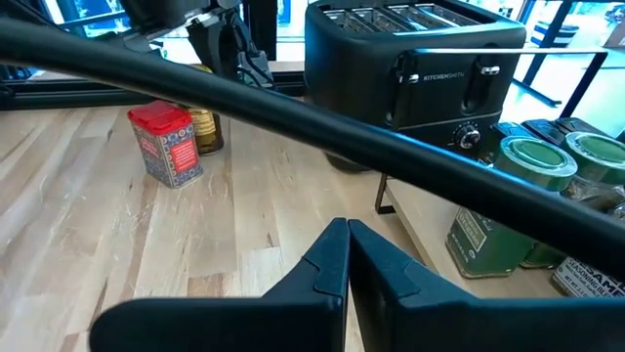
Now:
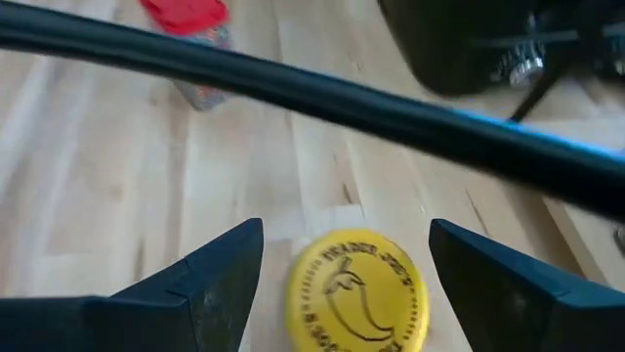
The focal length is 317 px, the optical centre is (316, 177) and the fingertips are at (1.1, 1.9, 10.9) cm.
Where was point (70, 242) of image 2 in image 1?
[49, 285]
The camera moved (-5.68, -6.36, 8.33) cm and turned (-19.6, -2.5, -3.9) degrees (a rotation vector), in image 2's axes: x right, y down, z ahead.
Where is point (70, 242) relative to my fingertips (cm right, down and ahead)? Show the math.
In image 1: (49, 285)
Lens distortion: small
Corrected for the turn = (49, 285) rotated by (19.6, 2.5, 3.9) degrees = (80, 155)
Disparity in y = 155 - 242 = -87 px
Pixels from centre = 155 - 177 = -22 px
Depth = (focal length * move down - pixels from centre * move ahead) / disparity = (317 * (-6.36) - (-22) * 8.33) / (-87) = (-2016.12 - (-183.26)) / (-87) = -1832.86 / (-87) = 21.1 cm
Right of the camera ≈ -16.6 cm
Down from the camera ≈ 4.4 cm
From the fingertips = (right, down, depth) - fingertips = (-16.6, 4.4, 21.1) - (1.1, 1.9, 10.9) = (-17.7, 2.5, 10.2) cm
Between the fingers? no
